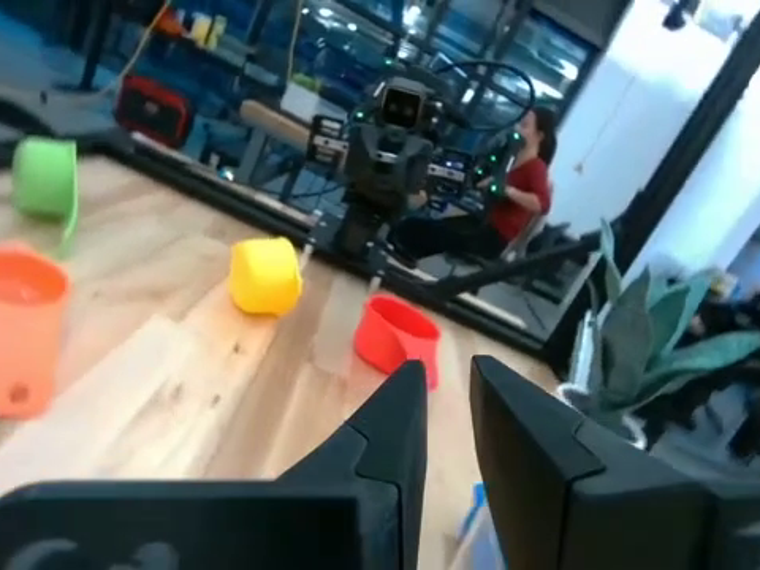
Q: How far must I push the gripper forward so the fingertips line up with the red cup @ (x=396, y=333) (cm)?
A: 37.7 cm
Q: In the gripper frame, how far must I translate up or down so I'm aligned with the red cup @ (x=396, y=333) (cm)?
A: down by 16.2 cm
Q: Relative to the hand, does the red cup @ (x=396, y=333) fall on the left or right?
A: left
